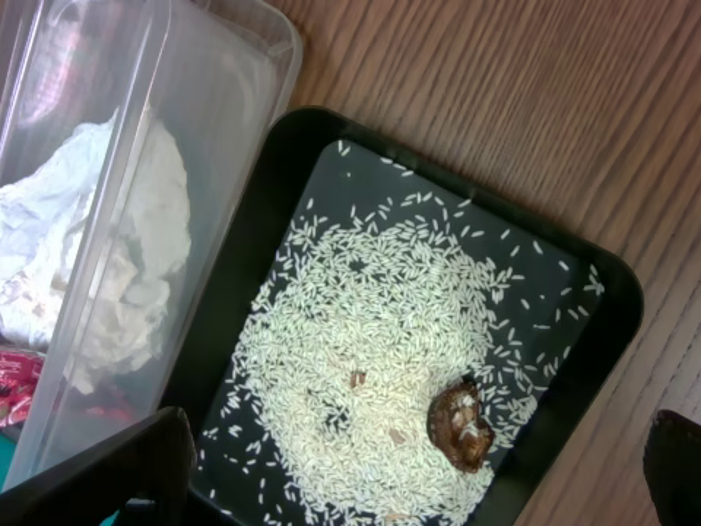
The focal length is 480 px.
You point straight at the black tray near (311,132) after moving 5.4 centimetres to the left and 3.1 centimetres up.
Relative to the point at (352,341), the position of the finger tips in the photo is lower.
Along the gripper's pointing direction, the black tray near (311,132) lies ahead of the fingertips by 17.4 centimetres.
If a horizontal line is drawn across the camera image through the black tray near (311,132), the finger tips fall below it.
